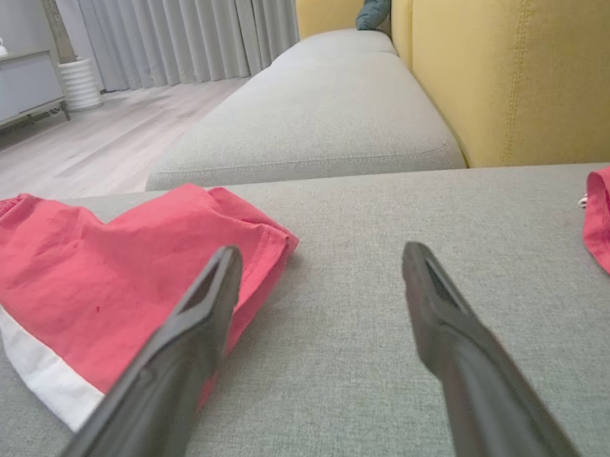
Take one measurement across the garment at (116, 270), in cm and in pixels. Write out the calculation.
Real size ≈ 17.0 cm
Edges: (0, 330), (247, 203)
Size in pixels = sqrt((247 - 0)^2 + (330 - 203)^2) = 278 px
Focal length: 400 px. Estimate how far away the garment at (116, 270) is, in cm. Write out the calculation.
Depth = focal length * real size / size in pixels = 400 * 17.0 / 278 = 24.5 cm
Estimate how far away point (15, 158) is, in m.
2.22
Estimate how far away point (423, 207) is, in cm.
36.0
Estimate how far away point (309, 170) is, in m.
0.65
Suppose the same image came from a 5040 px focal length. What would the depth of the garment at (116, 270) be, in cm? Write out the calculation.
Depth = focal length * real size / size in pixels = 5040 * 17.0 / 278 = 308.2 cm
